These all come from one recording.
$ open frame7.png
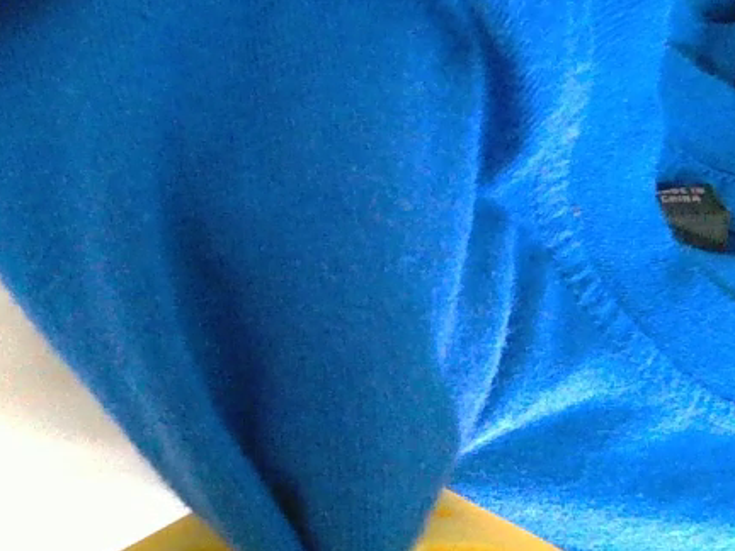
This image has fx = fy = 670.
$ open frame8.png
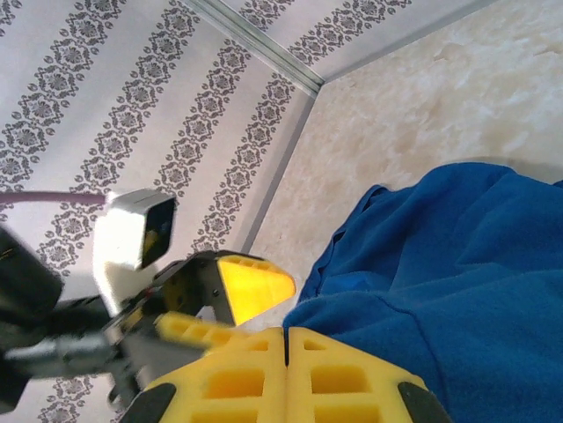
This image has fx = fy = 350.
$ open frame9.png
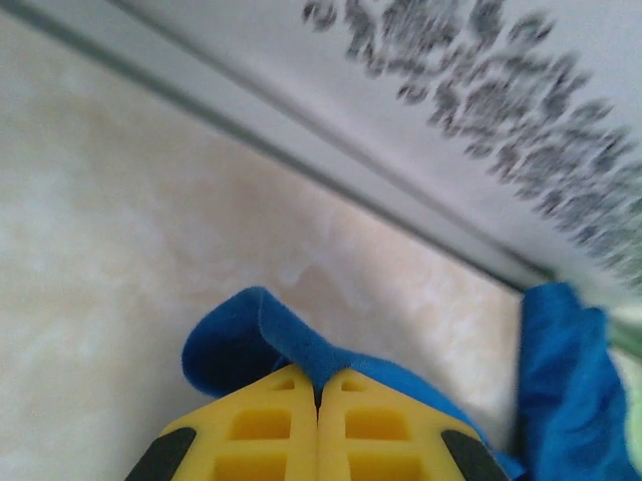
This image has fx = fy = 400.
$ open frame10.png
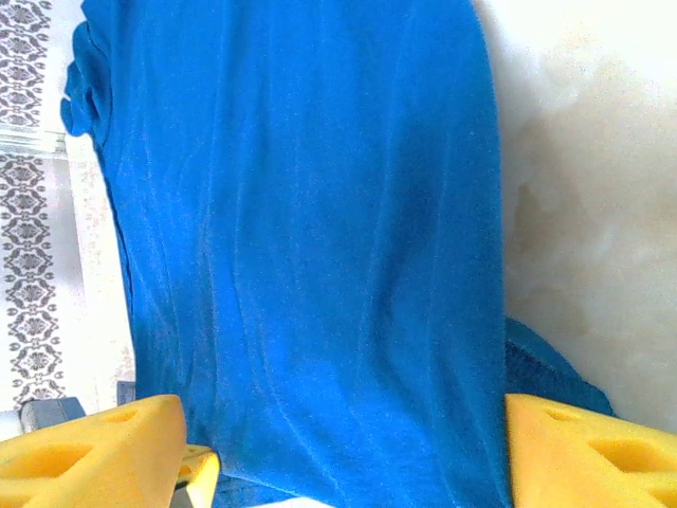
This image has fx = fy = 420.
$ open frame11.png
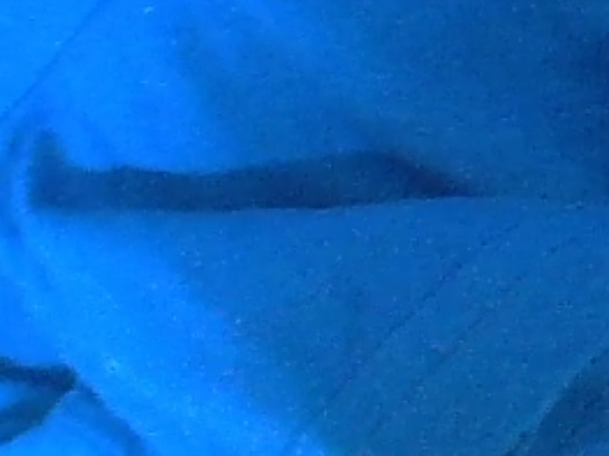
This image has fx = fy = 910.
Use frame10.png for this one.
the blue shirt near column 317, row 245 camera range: 18.7 cm
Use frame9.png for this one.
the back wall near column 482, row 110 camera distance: 19.2 cm
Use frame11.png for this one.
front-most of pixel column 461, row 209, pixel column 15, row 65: pixel column 461, row 209
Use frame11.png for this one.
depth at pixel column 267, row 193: 15.1 cm
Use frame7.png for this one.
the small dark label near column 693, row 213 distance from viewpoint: 13.7 cm
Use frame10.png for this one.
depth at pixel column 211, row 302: 27.7 cm
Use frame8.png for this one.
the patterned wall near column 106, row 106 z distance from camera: 68.9 cm
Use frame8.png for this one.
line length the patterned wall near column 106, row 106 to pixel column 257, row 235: 40.4 cm
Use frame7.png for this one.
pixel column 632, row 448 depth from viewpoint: 13.5 cm
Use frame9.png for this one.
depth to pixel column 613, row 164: 21.0 cm
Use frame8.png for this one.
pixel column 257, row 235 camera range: 76.3 cm
